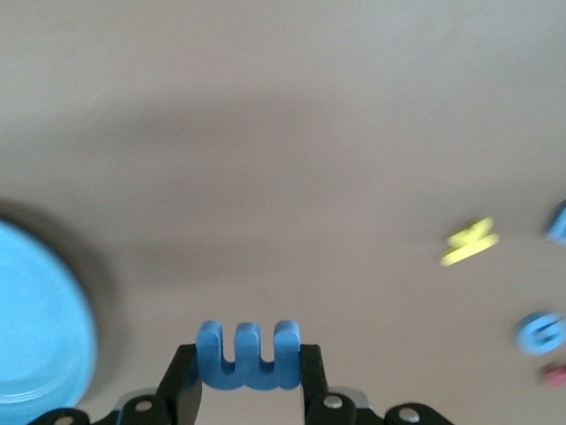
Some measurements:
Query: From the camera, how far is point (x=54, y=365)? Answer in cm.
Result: Roughly 34.7cm.
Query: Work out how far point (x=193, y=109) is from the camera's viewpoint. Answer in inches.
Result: Roughly 11.4in.
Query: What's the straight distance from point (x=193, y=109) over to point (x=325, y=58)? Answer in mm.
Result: Roughly 94mm.
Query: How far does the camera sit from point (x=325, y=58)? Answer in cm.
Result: Roughly 27.7cm.
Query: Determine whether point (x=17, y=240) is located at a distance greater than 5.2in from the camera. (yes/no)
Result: Yes.
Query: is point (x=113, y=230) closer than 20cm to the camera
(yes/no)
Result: No.
